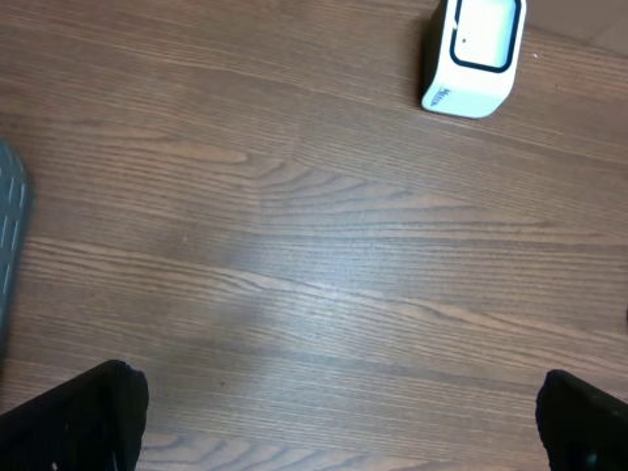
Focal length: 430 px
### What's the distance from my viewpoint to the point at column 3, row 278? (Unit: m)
About 0.35 m

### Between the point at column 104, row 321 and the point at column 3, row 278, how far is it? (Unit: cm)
About 9 cm

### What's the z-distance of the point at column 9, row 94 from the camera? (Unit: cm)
About 42 cm

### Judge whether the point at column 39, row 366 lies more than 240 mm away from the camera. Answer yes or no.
Yes

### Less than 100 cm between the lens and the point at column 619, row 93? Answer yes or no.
Yes

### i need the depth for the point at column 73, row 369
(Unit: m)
About 0.40 m

